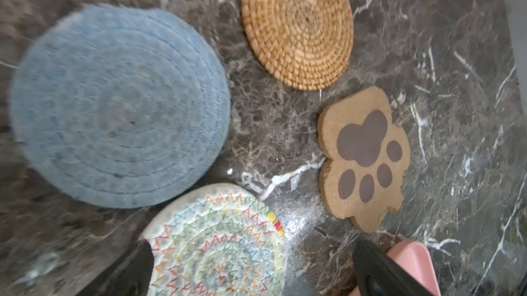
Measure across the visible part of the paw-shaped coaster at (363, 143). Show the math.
Real size ≈ 12.2 cm
Opposite edges: (361, 91), (367, 232)
Size in pixels = √((367 − 361)² + (232 − 91)²) = 141 px
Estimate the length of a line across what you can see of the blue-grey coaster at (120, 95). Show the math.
Real size ≈ 10.2 cm
Opposite edges: (112, 207), (127, 8)
Size in pixels = √((127 − 112)² + (207 − 8)²) = 200 px
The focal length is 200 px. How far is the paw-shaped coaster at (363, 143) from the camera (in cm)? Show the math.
Depth = focal length × real size ÷ size in pixels = 200 × 12.2 ÷ 141 = 17.3 cm
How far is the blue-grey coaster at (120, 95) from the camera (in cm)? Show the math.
Depth = focal length × real size ÷ size in pixels = 200 × 10.2 ÷ 200 = 10.2 cm
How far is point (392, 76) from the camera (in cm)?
21.4
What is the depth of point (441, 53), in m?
0.251
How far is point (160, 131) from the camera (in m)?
0.119
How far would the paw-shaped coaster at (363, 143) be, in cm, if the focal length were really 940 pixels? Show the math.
Depth = focal length × real size ÷ size in pixels = 940 × 12.2 ÷ 141 = 81.3 cm
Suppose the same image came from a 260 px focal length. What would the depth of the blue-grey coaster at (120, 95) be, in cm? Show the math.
Depth = focal length × real size ÷ size in pixels = 260 × 10.2 ÷ 200 = 13.3 cm
